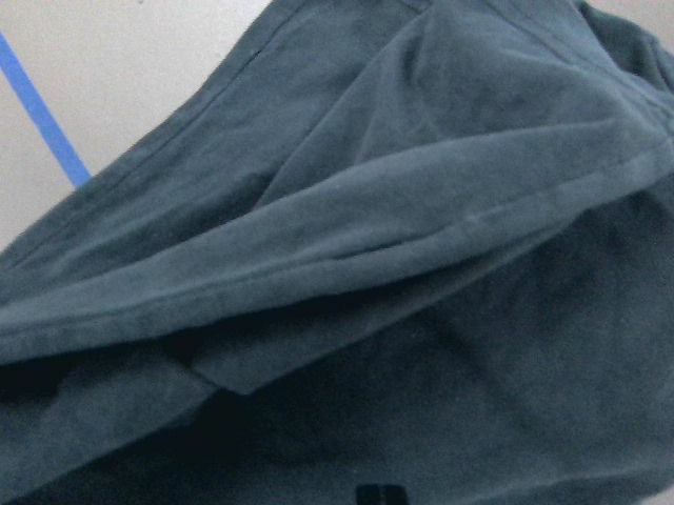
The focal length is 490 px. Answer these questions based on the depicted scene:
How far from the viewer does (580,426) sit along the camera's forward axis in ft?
0.60

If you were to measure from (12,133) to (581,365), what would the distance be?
0.28 metres

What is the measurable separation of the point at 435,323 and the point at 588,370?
0.202ft

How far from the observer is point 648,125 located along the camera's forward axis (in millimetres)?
129

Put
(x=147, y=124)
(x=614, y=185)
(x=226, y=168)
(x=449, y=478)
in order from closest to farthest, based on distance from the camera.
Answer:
1. (x=614, y=185)
2. (x=449, y=478)
3. (x=226, y=168)
4. (x=147, y=124)

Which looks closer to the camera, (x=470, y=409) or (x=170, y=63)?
(x=470, y=409)

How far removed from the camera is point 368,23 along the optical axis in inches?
8.61

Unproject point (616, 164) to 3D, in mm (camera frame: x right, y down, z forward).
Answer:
(72, -22, 126)

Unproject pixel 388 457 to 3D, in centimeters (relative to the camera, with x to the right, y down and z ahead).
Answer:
(1.8, 7.7, 18.1)

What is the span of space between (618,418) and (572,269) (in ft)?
0.19

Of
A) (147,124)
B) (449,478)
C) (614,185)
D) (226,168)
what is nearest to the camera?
(614,185)

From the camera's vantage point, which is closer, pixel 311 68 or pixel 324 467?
pixel 324 467

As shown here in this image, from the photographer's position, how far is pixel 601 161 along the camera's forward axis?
0.12 metres

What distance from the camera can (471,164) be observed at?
0.13 m

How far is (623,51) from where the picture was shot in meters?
0.20

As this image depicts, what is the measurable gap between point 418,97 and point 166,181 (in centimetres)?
11.3

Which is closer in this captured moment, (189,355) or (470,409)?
(189,355)

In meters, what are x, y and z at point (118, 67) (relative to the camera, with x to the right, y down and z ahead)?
(-0.108, -0.090, 0.239)

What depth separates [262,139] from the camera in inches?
8.43

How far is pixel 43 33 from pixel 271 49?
0.12m

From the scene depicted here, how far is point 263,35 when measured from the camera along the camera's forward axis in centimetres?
23.0

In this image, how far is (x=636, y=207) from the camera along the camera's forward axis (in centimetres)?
20.0

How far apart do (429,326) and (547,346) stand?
47 millimetres
